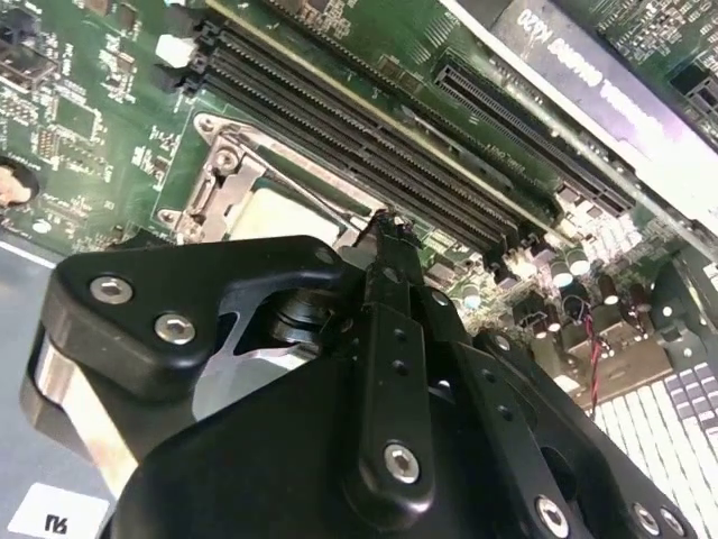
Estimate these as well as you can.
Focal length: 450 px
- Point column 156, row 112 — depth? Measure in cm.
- Approximately 16.8 cm
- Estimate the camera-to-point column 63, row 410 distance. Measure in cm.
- Approximately 7.6 cm
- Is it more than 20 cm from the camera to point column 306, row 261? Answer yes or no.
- No
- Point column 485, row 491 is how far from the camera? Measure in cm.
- Approximately 7.0 cm
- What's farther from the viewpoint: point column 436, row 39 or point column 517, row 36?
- Point column 436, row 39
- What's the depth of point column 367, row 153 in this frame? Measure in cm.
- Approximately 16.6 cm
